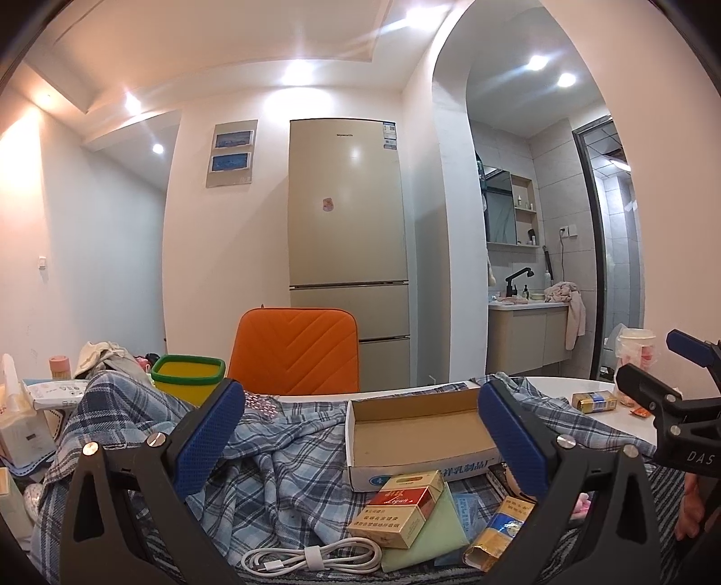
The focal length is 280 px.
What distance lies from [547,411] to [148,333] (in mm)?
3655

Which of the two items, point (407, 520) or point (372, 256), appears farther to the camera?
point (372, 256)

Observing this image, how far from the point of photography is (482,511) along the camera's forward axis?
0.651ft

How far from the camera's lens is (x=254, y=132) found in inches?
60.37

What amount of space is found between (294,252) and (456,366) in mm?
985

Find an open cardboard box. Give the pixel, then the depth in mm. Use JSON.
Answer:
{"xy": [419, 432], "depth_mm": 381}

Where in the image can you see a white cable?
(311, 558)

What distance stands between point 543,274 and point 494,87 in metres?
1.526

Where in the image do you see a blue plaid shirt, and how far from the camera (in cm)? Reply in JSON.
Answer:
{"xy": [280, 446], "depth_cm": 32.9}

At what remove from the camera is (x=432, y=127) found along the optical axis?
4.401ft

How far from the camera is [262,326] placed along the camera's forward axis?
68.5cm

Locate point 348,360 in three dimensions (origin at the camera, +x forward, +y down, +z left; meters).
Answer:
(0.606, 0.133, 0.023)

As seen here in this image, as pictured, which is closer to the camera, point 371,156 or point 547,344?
point 371,156

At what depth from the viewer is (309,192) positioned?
1.135 m

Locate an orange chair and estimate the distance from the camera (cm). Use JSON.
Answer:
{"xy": [293, 351], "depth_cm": 65.1}

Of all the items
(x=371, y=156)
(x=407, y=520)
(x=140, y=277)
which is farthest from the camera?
(x=140, y=277)

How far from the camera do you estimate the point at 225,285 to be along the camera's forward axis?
156.7 cm

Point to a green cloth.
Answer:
(433,536)

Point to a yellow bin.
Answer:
(187, 376)

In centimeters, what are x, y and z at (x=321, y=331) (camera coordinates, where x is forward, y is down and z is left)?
(64.1, 7.4, 8.6)

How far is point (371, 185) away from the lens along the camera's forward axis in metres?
1.180

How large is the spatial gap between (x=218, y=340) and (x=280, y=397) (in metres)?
1.251

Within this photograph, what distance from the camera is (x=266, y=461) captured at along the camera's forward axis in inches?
10.96
